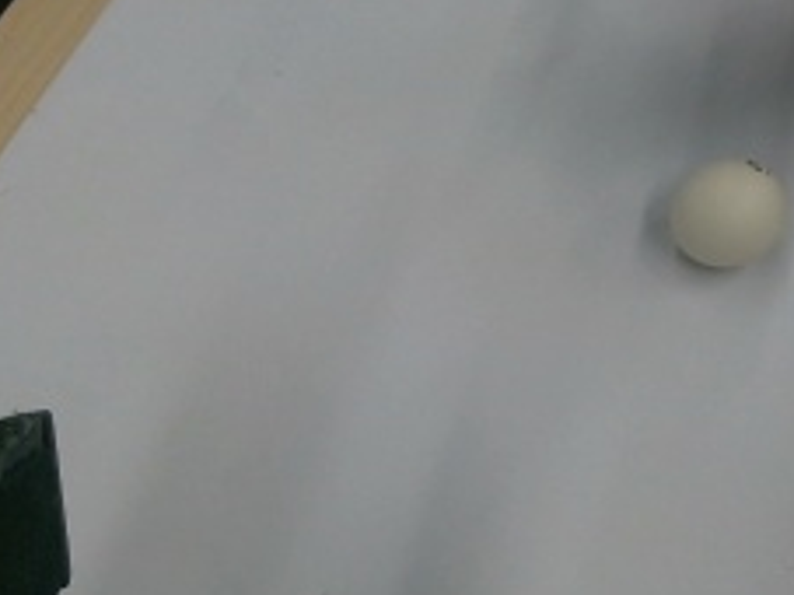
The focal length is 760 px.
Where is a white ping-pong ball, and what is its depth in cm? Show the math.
Location: (729, 208)
Edge pixels: (727, 162), (727, 267)
Span in the image = 267 - 162 = 105 px
Real span: about 3.8 cm
Distance = focal length * real span / span in the image = 760 * 3.8 / 105 = 27.5 cm
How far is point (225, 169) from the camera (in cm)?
36.7
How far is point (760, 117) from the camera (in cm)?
33.3
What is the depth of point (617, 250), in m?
0.313
